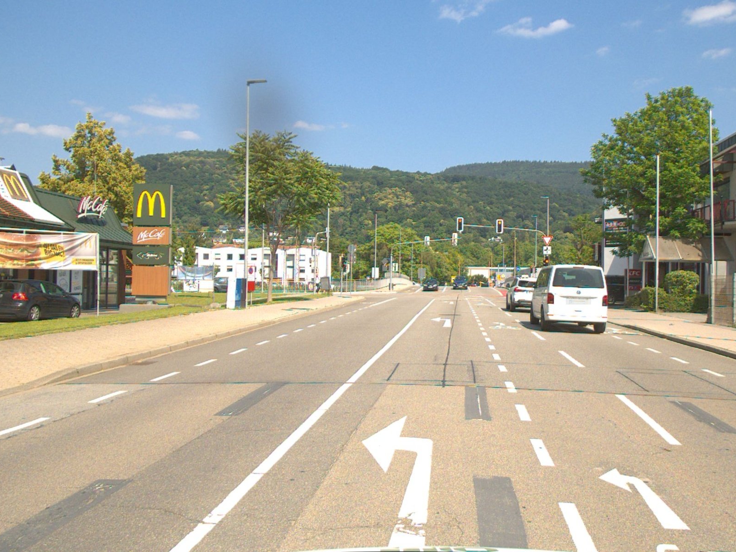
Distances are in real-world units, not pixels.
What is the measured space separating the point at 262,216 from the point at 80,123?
23.7 meters

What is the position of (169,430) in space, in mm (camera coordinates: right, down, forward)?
(-1988, 1479, 7547)

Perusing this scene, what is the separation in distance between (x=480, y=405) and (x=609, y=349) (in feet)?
28.5

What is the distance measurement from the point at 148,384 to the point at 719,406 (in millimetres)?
7859

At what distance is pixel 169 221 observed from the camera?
96.2ft

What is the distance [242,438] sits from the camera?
23.3ft

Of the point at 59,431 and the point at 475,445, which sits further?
the point at 59,431

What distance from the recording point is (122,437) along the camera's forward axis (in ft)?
24.1

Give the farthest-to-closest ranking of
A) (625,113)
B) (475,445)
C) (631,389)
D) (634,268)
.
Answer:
(634,268)
(625,113)
(631,389)
(475,445)

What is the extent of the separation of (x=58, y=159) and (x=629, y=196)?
1592 inches

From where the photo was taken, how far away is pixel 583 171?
39.5m

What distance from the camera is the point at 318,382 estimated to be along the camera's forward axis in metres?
10.8

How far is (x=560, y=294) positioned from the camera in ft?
70.7

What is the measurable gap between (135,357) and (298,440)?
312 inches

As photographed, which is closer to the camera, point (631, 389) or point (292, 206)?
point (631, 389)

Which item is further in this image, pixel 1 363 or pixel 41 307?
pixel 41 307

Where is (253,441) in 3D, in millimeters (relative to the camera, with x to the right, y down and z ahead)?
(-1072, 1486, 7046)

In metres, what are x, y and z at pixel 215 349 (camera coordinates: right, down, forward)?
(-3.30, 1.51, 16.25)

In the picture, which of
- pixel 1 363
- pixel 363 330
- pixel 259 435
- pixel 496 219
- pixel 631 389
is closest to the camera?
pixel 259 435

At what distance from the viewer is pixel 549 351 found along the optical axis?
50.6 ft

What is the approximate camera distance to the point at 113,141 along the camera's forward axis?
2286 inches

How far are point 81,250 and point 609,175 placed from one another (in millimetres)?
27314

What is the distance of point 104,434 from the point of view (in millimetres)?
7383
